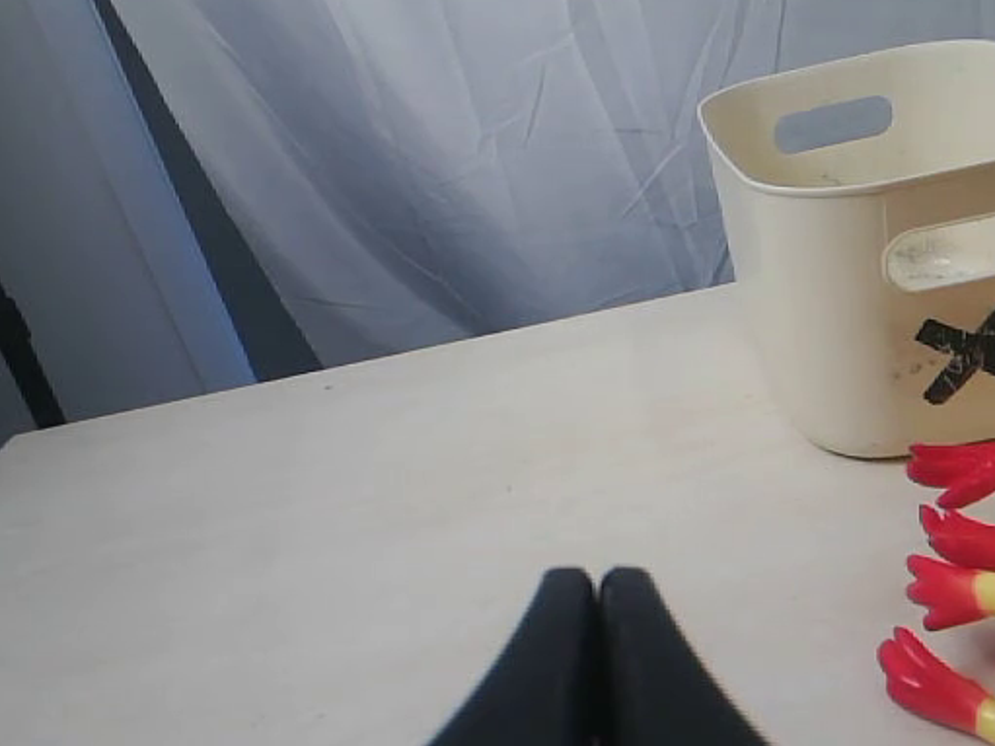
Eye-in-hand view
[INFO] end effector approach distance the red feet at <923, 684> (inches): 6
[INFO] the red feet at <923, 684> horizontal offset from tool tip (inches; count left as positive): -4
